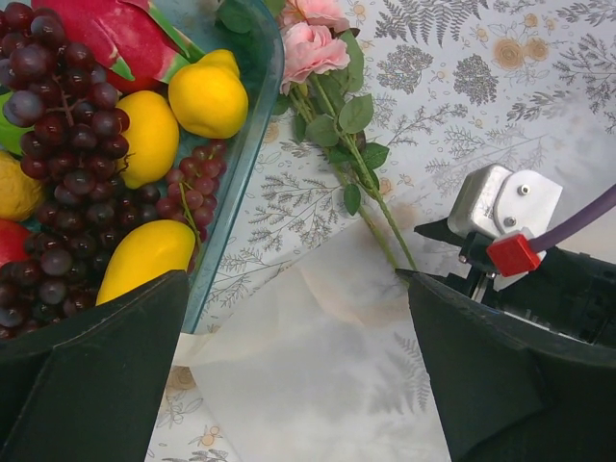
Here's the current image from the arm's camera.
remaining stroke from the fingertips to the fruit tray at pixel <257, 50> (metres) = 0.271
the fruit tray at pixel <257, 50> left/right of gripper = left
